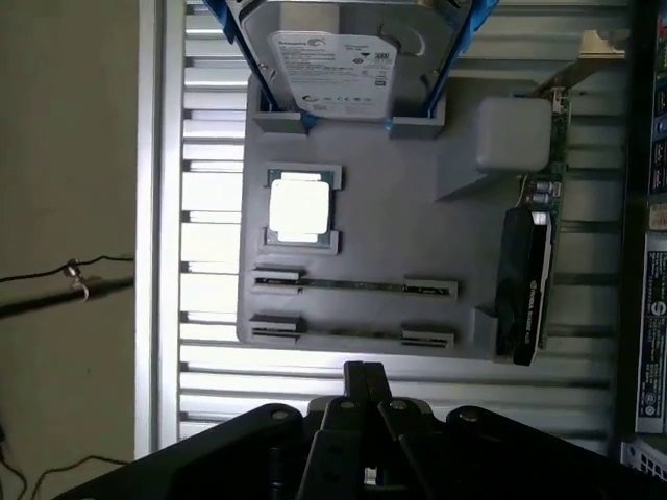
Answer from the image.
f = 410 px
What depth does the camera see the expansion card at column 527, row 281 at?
23.0 cm
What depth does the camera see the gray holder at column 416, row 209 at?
30.2 cm
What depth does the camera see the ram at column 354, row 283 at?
30.5 cm
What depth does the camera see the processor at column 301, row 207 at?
29.3 cm
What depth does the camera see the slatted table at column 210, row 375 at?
32.4 cm
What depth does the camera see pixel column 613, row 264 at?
30.3 cm
